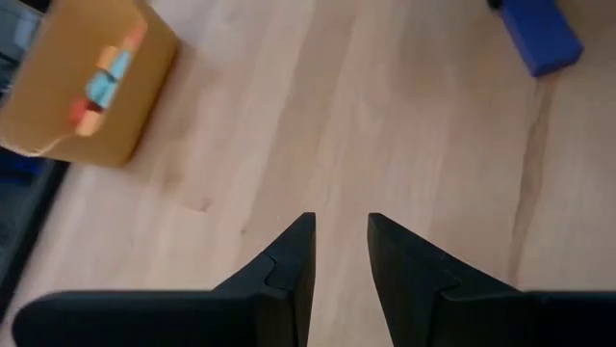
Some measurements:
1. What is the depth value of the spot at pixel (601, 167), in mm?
177 millimeters.
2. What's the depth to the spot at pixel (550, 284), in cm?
17.1 centimeters.
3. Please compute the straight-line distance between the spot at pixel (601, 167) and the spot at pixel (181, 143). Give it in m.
0.339 meters.
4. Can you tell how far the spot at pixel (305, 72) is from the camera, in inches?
11.3 inches.
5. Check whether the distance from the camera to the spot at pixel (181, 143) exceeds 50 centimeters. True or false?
False.
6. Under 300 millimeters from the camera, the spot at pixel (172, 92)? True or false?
False.
